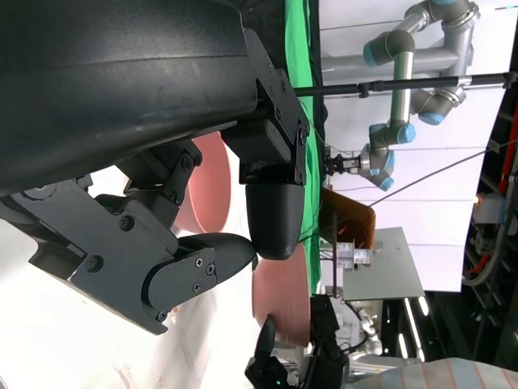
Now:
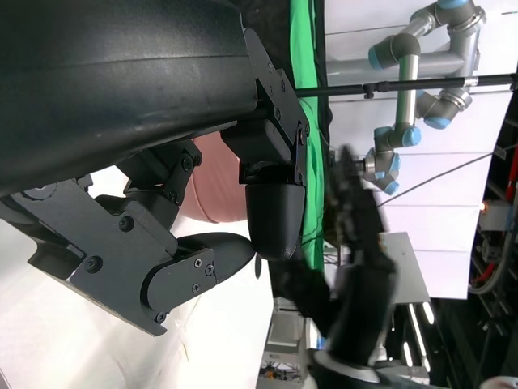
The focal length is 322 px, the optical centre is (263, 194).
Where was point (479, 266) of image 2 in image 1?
[473, 258]
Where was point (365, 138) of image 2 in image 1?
[360, 134]
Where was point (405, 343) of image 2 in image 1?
[400, 334]
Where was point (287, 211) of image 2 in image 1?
moved
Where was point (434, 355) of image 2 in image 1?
[428, 346]
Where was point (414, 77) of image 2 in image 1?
[409, 74]
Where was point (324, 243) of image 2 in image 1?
[320, 240]
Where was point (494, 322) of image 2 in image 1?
[487, 313]
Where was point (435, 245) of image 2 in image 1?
[430, 239]
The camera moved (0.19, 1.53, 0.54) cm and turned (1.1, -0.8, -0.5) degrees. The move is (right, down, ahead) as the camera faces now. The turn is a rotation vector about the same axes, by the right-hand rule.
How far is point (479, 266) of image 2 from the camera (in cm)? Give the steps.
Same point in image 1: (473, 258)
Lens distortion: small
Corrected for the turn = (473, 258) rotated by (-1.1, 0.8, 0.5) degrees = (480, 267)
Disparity in x = 480 − 479 = 1 px, too small to triangulate
Depth ≈ 473.8 cm
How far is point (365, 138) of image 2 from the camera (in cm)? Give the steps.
Same point in image 1: (360, 134)
Lens distortion: small
Corrected for the turn = (360, 134) rotated by (-1.1, 0.8, 0.5) degrees = (365, 141)
Disparity in y = 141 − 138 = 3 px, too small to triangulate
Depth ≈ 202.1 cm
